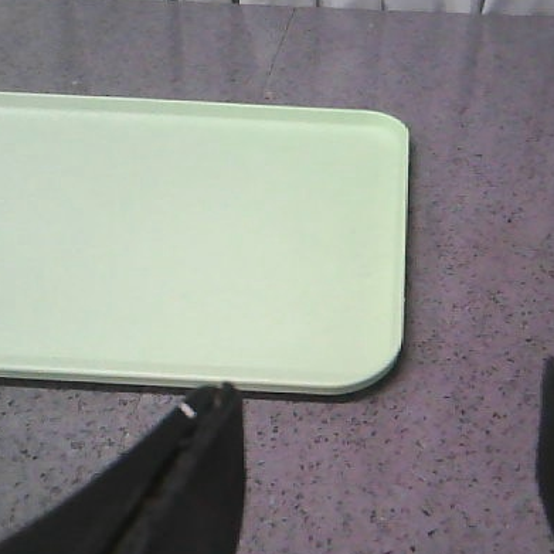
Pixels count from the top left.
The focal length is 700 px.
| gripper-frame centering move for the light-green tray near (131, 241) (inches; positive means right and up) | [-5.8, -2.9] |
